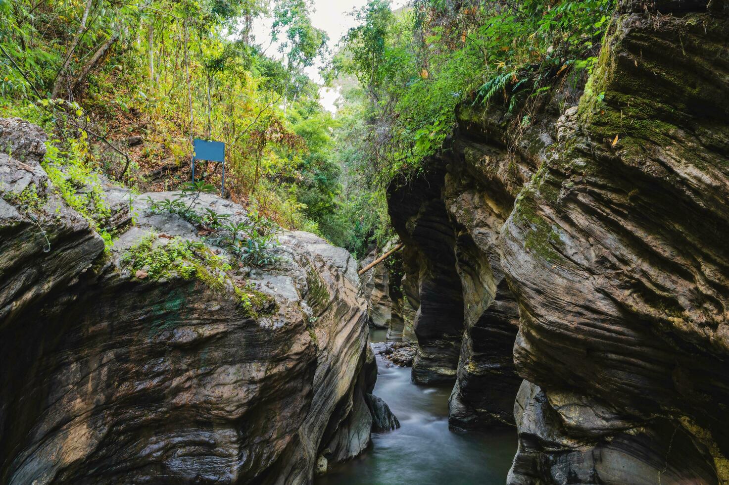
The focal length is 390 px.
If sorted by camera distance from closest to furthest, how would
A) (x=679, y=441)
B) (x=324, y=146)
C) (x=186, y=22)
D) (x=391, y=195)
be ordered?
(x=679, y=441) → (x=186, y=22) → (x=391, y=195) → (x=324, y=146)

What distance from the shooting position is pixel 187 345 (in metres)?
4.17

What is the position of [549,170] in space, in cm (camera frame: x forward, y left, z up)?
(443, -208, 81)

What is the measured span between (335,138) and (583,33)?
60.1ft

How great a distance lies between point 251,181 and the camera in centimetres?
1119

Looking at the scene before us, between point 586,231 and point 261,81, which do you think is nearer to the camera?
point 586,231

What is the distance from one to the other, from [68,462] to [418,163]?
8.86 metres

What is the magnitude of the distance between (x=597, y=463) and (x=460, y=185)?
5958 mm

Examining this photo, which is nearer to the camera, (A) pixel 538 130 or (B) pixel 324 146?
(A) pixel 538 130

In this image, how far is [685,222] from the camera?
11.2 ft

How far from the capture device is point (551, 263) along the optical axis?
4289 millimetres

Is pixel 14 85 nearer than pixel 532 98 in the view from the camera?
Yes

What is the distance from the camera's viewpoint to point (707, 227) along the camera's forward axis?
325 centimetres

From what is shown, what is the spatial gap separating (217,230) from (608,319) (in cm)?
506

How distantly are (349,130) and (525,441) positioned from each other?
16.5 meters

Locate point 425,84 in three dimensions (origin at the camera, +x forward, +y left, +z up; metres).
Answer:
(8.73, -1.36, 3.50)

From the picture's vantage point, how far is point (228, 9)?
920 centimetres

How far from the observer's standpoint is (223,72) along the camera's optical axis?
979 centimetres

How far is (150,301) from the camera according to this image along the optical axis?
13.2 ft

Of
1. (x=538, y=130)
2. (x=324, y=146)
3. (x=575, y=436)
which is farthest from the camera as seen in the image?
(x=324, y=146)

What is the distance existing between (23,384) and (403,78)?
10058mm

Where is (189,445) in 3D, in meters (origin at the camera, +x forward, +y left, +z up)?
(4.21, 1.87, -2.18)

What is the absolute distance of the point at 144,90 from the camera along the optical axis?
841cm
